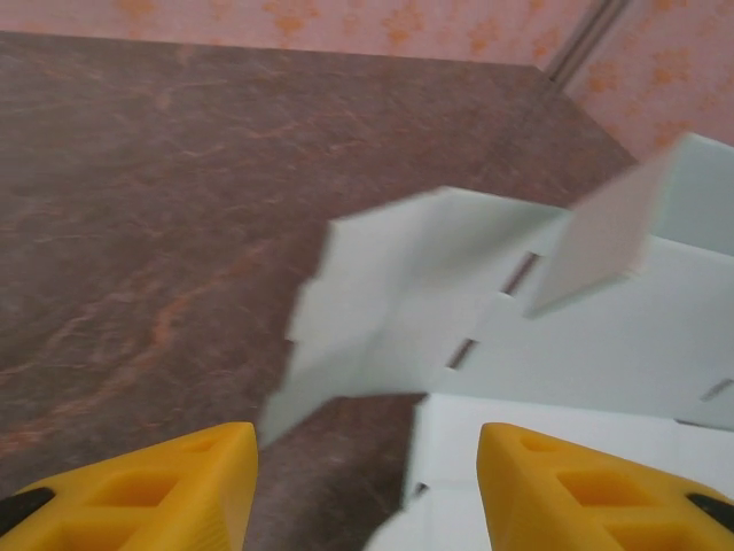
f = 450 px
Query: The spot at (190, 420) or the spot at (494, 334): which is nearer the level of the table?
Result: the spot at (190, 420)
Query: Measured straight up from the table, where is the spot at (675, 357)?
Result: 10.1 centimetres
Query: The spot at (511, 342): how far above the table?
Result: 9.3 centimetres
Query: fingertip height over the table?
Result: 13.9 centimetres
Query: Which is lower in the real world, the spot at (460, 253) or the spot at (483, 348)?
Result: the spot at (483, 348)
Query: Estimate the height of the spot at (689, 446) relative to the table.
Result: 4.3 centimetres
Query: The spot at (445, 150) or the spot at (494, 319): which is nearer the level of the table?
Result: the spot at (445, 150)
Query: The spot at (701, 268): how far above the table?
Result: 15.4 centimetres
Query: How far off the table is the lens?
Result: 22.7 centimetres
